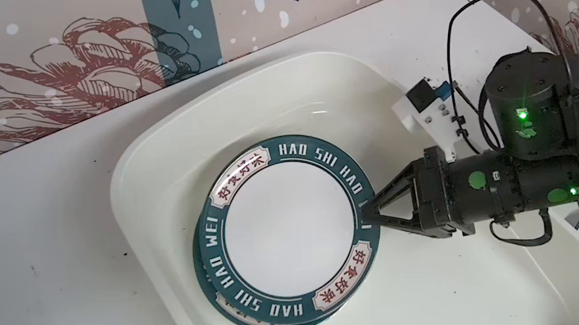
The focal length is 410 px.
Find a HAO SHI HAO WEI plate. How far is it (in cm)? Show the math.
Position in the image: (287, 248)
Edge pixels: (250, 316), (329, 143)
Size in pixels = sqrt((329 - 250)^2 + (316 - 143)^2) = 190 px
True size: about 18.9 cm
Depth = focal length * true size / size in pixels = 410 * 18.9 / 190 = 40.8 cm
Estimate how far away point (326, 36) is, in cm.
67.9
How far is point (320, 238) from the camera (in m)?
0.439
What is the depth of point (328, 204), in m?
0.458
